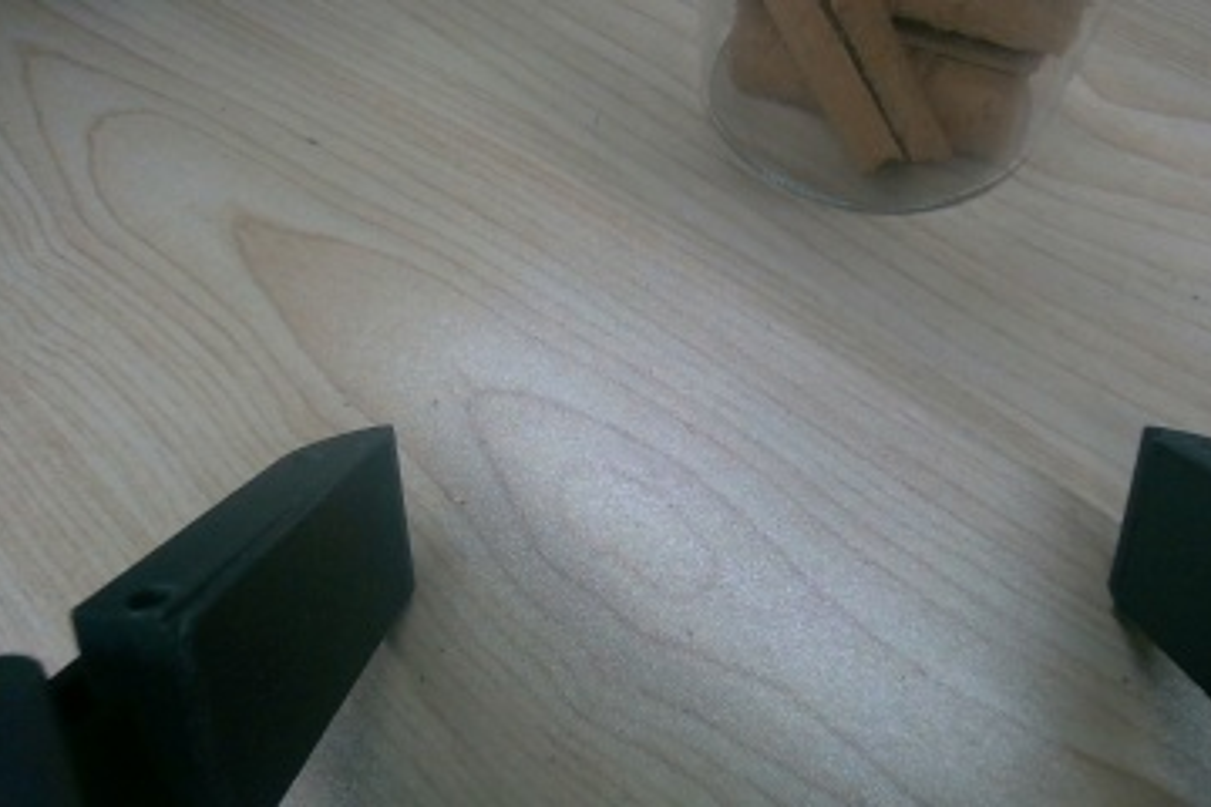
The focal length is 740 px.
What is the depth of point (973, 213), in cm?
13.5
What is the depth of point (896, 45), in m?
0.108
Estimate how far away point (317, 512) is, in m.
0.066
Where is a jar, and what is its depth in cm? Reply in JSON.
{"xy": [883, 99], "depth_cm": 11.5}
